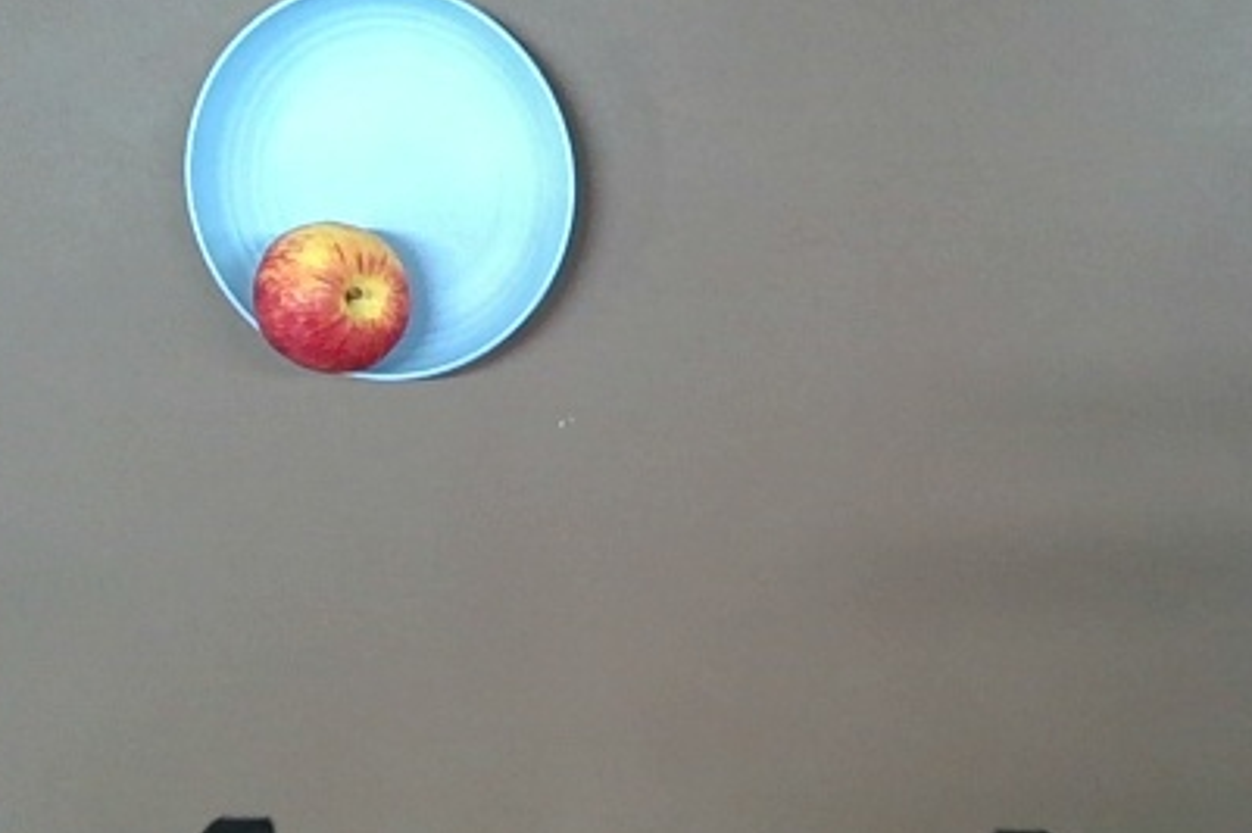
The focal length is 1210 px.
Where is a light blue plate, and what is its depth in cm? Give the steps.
Pixel: (388, 116)
Edge pixels: (205, 87), (562, 260)
Span in pixels = sqrt((562 - 205)^2 + (260 - 87)^2) = 397 px
True span: about 20.0 cm
Depth = focal length * true span / span in pixels = 1210 * 20.0 / 397 = 61.0 cm
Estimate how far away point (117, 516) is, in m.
0.67
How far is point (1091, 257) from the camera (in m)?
0.63
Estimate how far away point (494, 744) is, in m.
0.69
